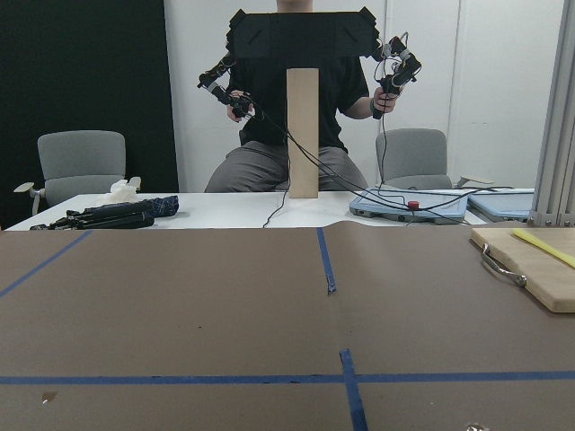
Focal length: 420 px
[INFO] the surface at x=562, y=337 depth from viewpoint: 40 centimetres.
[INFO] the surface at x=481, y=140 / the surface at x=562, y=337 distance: 244 centimetres.
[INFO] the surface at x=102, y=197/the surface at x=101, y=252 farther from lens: The surface at x=102, y=197.
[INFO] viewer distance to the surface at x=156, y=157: 245 centimetres.
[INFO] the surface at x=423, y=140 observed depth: 218 centimetres.
